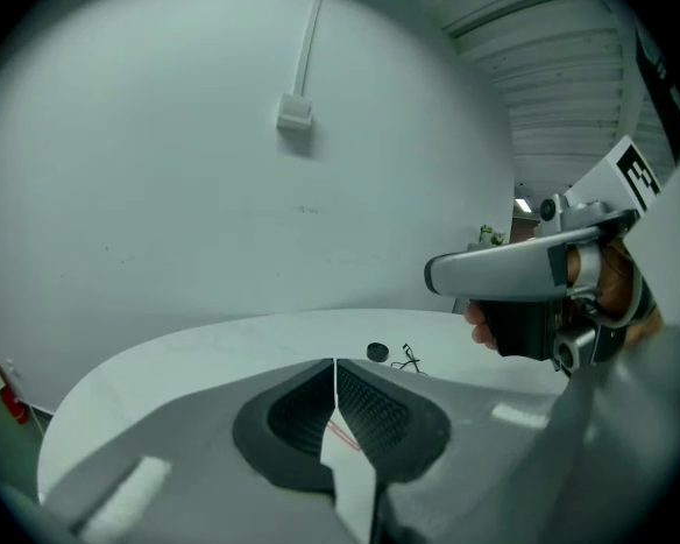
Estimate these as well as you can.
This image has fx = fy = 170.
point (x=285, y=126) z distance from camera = 371 millimeters
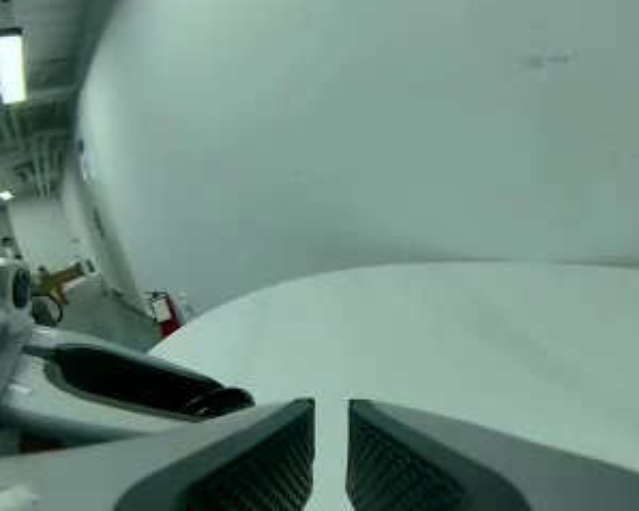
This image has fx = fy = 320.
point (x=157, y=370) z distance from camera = 167 millimeters
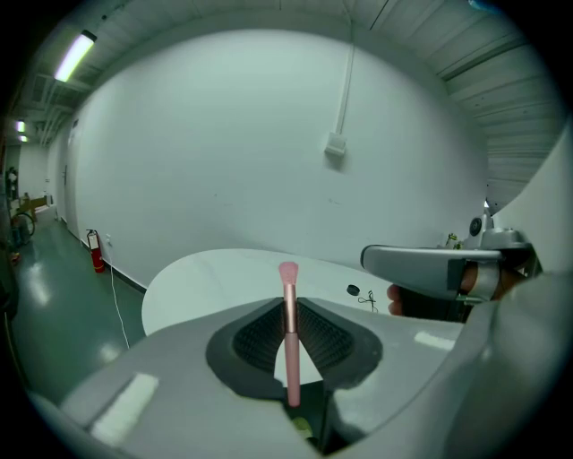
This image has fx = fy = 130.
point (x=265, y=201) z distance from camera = 622 millimeters
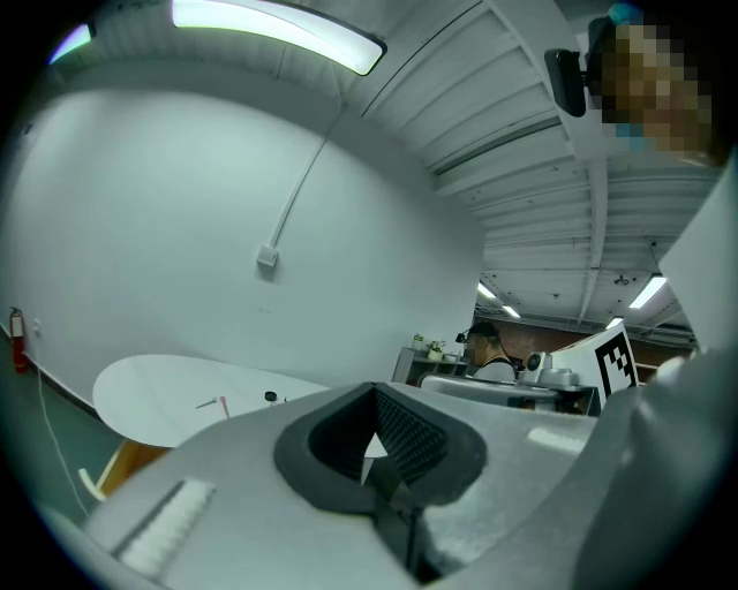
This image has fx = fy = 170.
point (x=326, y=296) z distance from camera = 939 millimeters
